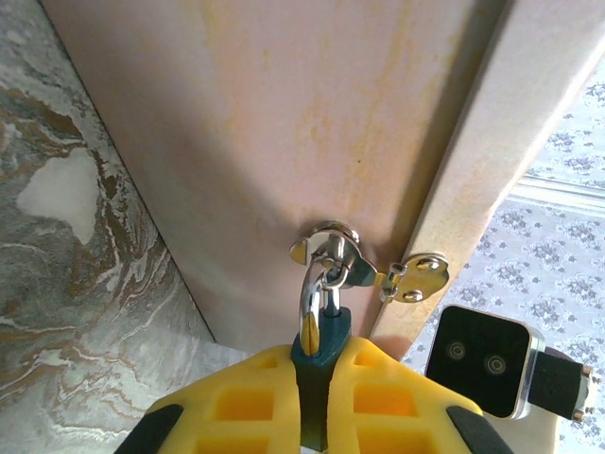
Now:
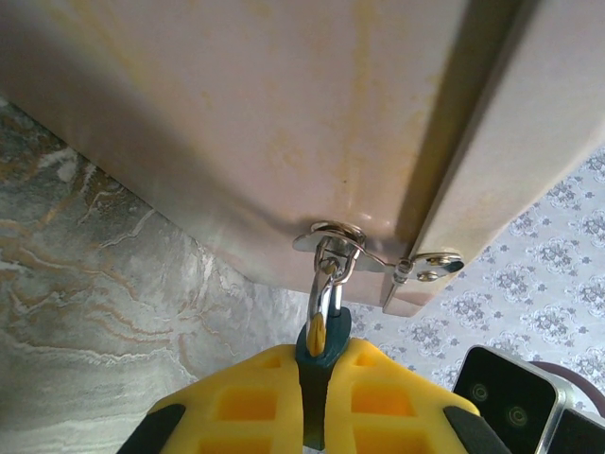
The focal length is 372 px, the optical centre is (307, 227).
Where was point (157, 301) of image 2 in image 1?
[153, 380]
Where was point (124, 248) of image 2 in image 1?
[137, 337]
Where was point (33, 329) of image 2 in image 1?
[66, 412]
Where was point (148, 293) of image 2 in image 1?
[148, 374]
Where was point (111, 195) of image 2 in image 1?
[136, 296]
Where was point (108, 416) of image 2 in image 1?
out of view
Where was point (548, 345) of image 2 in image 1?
hidden
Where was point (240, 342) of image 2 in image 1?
hidden
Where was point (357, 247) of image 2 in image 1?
moved
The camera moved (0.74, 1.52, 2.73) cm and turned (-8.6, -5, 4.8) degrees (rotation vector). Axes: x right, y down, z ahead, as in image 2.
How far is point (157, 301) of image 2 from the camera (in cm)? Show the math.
Same point in image 1: (153, 380)
Lens distortion: small
With the camera's turn undone = (153, 380) rotated by (8.6, 5, -4.8) degrees = (206, 325)
Shift in x = 206 - 157 = 49 px
Pixels from centre = 206 - 307 = -101 px
Depth = (focal length × move right - pixels from centre × move ahead) / shift = (372 × 0.74 - (-101) × 2.73) / 49 = (275.28 - (-275.73)) / 49 = 551.01 / 49 = 11.2 cm
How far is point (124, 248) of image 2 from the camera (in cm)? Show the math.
Same point in image 1: (137, 337)
Lens distortion: small
With the camera's turn undone = (137, 337) rotated by (8.6, 5, -4.8) degrees = (187, 287)
Shift in x = 187 - 124 = 63 px
Pixels from centre = 187 - 307 = -120 px
Depth = (focal length × move right - pixels from centre × move ahead) / shift = (372 × 0.74 - (-120) × 2.73) / 63 = (275.28 - (-327.6)) / 63 = 602.88 / 63 = 9.6 cm
